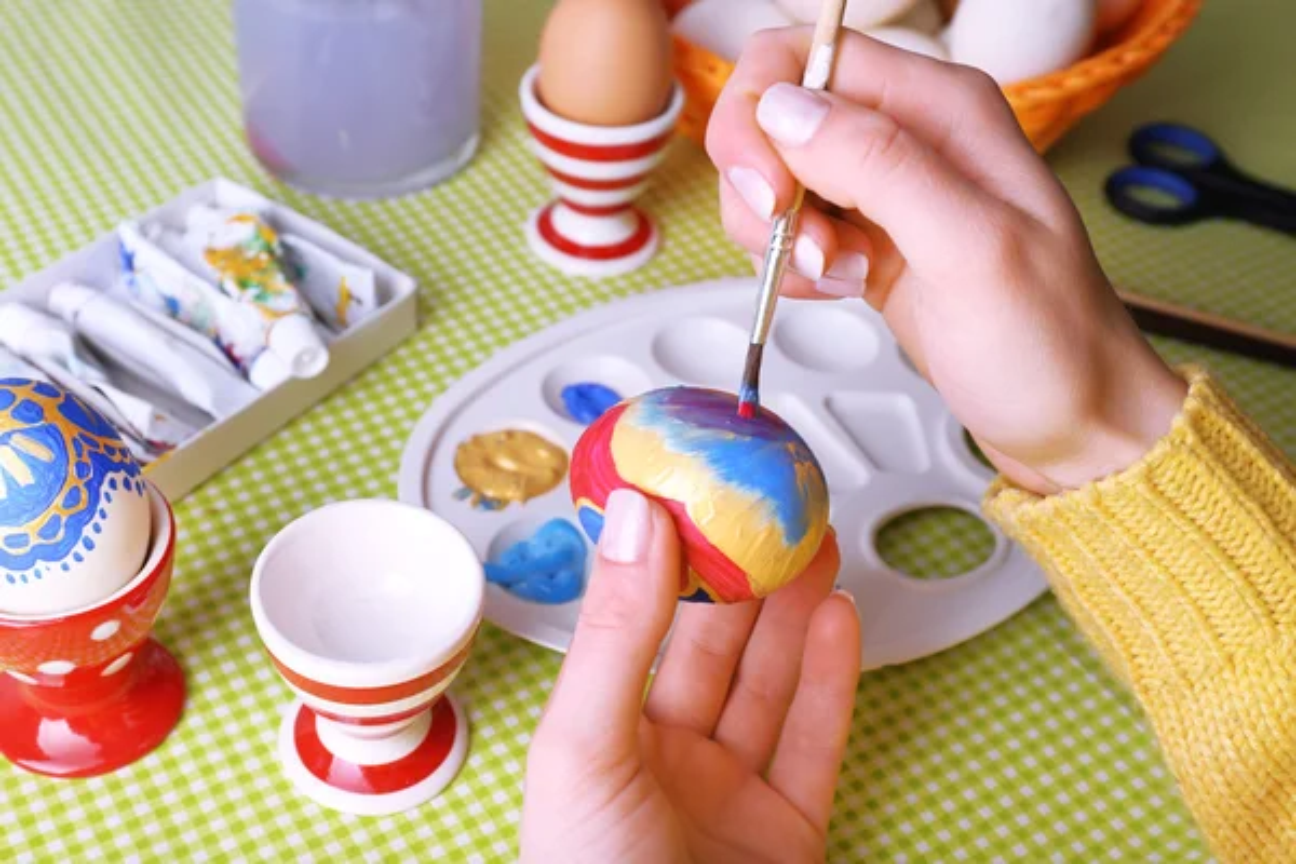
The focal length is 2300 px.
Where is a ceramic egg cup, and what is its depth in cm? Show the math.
Location: (370, 651)
Edge pixels: (363, 502), (374, 815)
Size in pixels = √((374 − 363)² + (815 − 502)²) = 313 px
Physical size ≈ 7.1 cm
Depth = focal length × physical size / size in pixels = 2300 × 7.1 / 313 = 52.2 cm
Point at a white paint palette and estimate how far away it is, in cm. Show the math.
Location: (802, 387)
Edge pixels: (452, 387), (1040, 573)
Size in pixels = √((1040 − 452)² + (573 − 387)²) = 617 px
Physical size ≈ 16.4 cm
Depth = focal length × physical size / size in pixels = 2300 × 16.4 / 617 = 61.1 cm
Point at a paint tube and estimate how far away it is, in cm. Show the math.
Location: (150, 351)
Edge pixels: (50, 292), (245, 407)
Size in pixels = √((245 − 50)² + (407 − 292)²) = 226 px
Physical size ≈ 5.8 cm
Depth = focal length × physical size / size in pixels = 2300 × 5.8 / 226 = 59.0 cm
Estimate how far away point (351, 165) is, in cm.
66.8
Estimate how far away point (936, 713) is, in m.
0.551
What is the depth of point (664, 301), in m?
0.643
